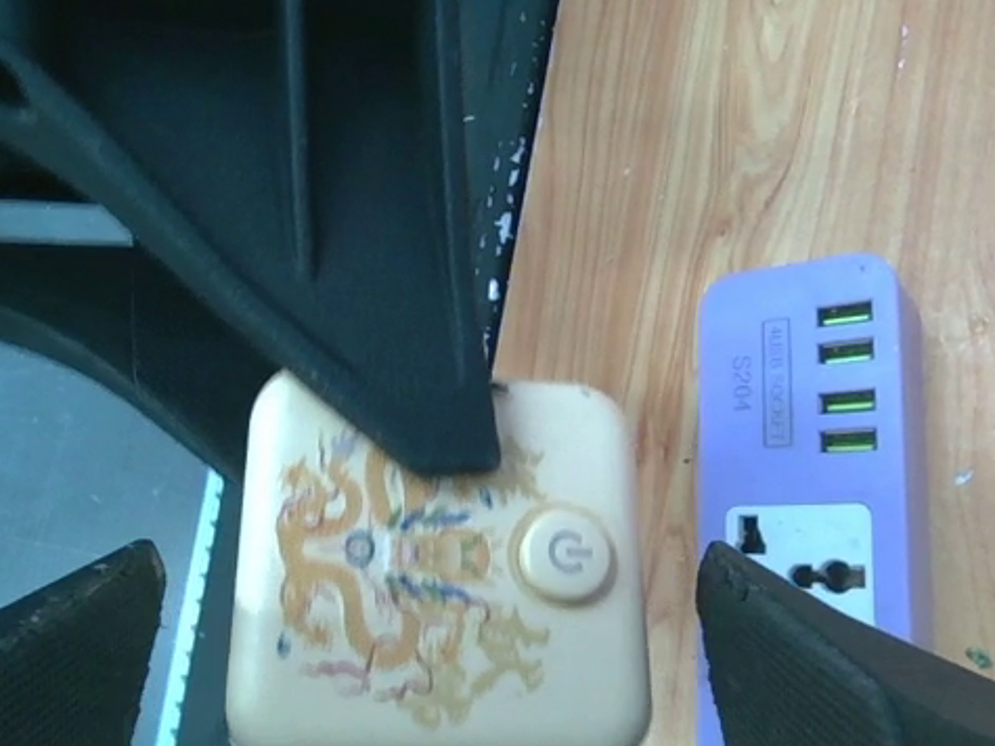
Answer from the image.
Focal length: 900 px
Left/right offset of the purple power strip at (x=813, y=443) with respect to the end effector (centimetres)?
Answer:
9.0 cm to the right
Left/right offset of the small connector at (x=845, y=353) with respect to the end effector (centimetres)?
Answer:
9.8 cm to the right
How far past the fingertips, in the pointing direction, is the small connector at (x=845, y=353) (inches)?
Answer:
3.0 in
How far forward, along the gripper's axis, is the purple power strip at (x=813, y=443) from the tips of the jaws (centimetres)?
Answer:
5.9 cm
